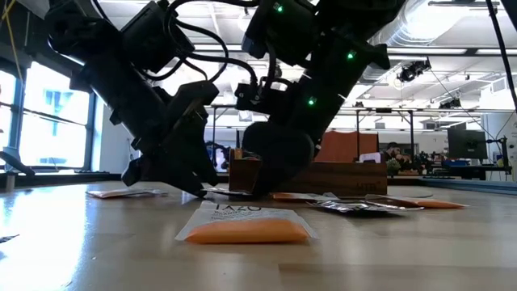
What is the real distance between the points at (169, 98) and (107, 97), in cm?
10.0
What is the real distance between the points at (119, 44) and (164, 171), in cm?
16.4
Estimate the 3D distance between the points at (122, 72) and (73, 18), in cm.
8.6
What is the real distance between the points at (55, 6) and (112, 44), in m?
0.09
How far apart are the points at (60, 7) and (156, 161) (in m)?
0.22
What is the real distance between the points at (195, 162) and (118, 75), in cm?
13.8
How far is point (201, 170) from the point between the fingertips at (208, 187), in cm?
3.3
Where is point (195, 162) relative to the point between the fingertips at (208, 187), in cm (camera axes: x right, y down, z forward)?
-1.0, -3.2, -2.6
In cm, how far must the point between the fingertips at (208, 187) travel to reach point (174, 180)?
4.3
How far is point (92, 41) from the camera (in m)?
0.32
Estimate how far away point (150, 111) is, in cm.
30.5
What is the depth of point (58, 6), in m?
0.33
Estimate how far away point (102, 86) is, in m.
0.31
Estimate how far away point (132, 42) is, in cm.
30.4
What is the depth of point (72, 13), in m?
0.32
